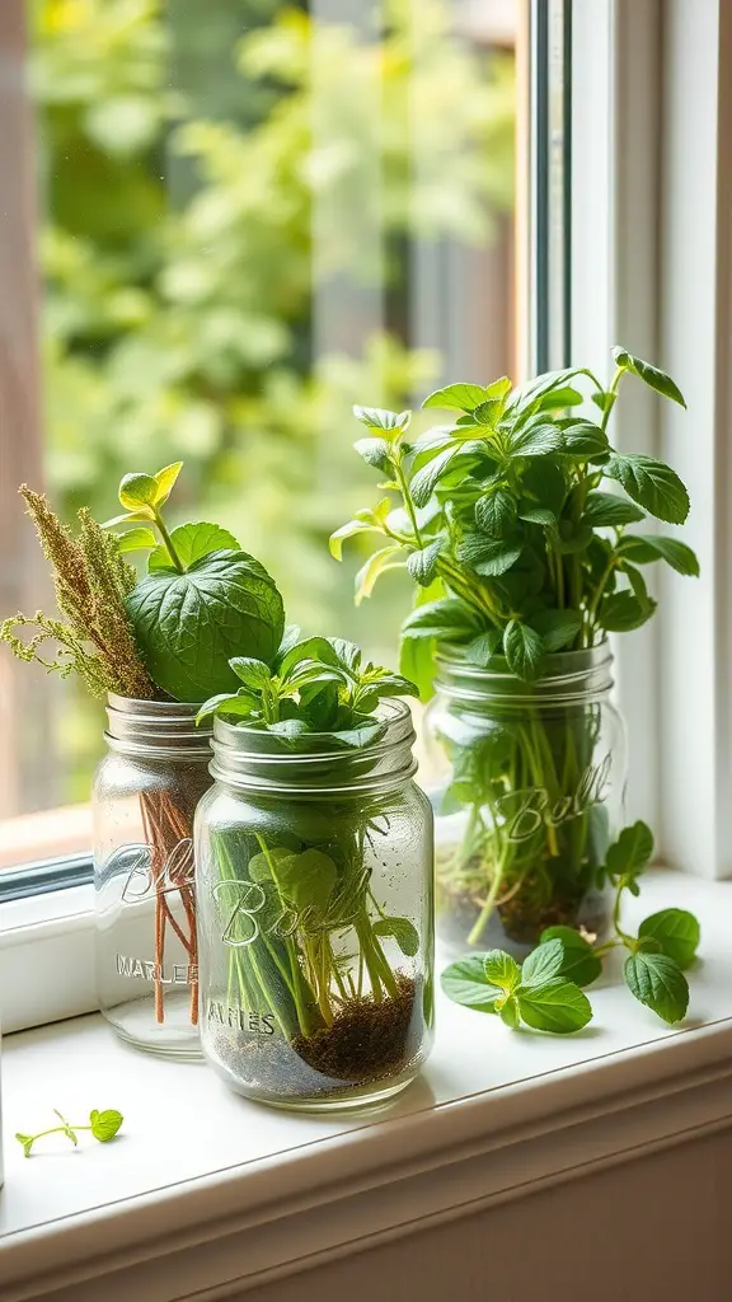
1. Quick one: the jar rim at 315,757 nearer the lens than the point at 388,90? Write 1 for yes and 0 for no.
1
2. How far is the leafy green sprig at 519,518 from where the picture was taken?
Approximately 84.2 cm
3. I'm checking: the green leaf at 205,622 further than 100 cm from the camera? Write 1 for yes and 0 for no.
0
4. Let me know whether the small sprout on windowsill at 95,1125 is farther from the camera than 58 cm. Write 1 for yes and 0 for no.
1
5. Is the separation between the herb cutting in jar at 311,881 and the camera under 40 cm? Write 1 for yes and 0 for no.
0
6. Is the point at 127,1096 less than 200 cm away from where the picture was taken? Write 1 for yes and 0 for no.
1
